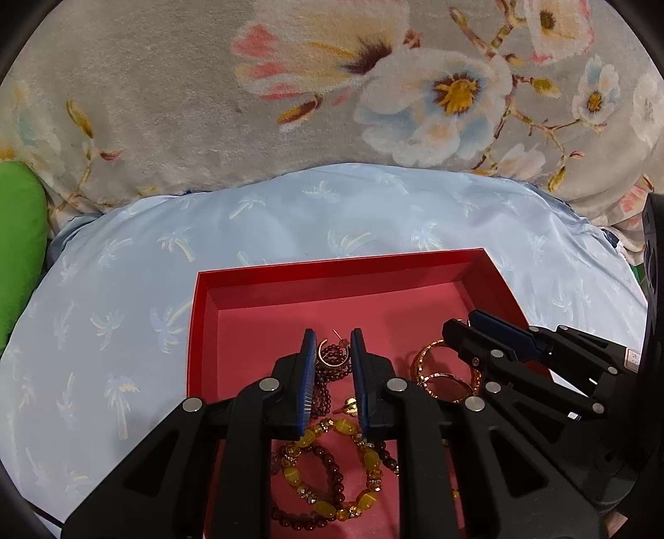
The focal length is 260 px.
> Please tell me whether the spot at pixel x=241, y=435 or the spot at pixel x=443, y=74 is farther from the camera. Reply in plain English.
The spot at pixel x=443, y=74, I'd say.
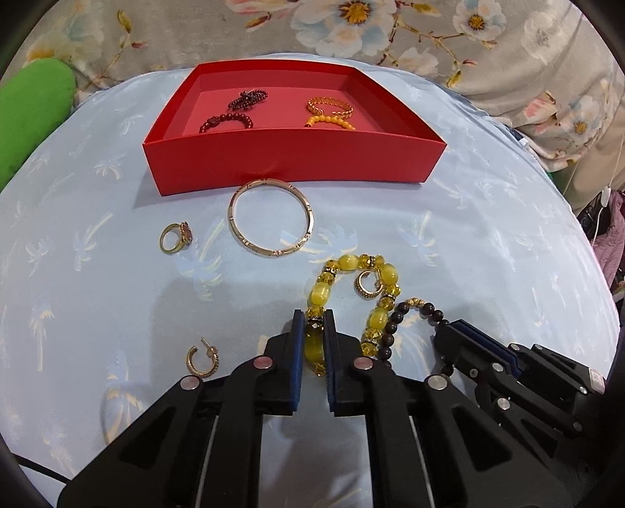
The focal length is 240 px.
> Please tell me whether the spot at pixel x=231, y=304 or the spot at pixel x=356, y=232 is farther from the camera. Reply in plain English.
The spot at pixel x=356, y=232, I'd say.
